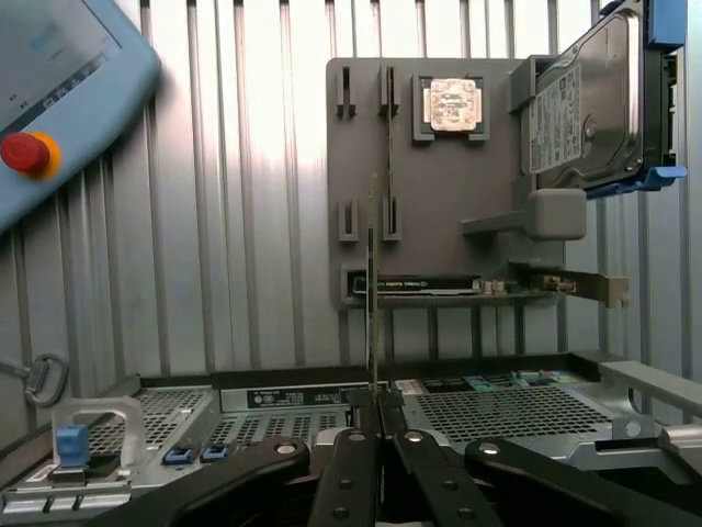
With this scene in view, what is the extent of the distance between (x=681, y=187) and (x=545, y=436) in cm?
29.9

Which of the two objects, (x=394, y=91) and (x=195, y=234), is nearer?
(x=394, y=91)

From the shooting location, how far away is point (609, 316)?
395mm

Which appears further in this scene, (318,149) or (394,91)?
(318,149)

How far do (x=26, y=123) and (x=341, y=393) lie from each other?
13.09 inches

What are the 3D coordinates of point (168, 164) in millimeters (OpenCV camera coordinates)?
(-157, -91, 373)

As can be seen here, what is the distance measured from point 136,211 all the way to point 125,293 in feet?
0.237

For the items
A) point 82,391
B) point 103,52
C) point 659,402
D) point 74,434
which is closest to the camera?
point 74,434

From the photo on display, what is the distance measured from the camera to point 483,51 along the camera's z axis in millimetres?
382

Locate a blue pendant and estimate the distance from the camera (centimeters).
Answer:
(55, 98), 33.7 centimeters

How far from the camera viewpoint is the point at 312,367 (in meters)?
0.367

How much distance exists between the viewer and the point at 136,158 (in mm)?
371

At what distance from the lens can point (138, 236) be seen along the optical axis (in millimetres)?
374

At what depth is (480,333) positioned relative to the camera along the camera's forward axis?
1.277 ft

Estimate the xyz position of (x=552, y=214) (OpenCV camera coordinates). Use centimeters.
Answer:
(11.4, -3.1, 24.1)

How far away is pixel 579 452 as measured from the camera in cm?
23.6

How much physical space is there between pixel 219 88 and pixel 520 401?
1.151 ft

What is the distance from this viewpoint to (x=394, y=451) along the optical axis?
0.342 ft
